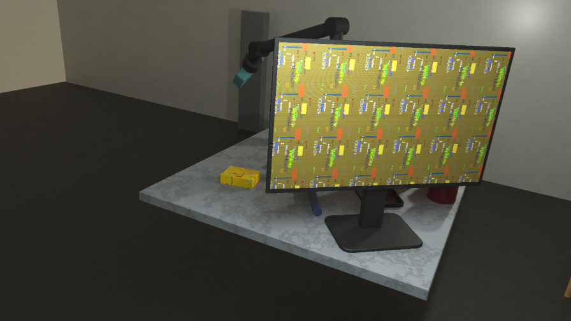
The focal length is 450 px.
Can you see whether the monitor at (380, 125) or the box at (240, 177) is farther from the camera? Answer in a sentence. The box is more distant.
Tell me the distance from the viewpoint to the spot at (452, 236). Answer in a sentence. Its depth is about 2.671 metres.
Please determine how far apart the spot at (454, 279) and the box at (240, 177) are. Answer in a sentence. That's roughly 1.466 metres.
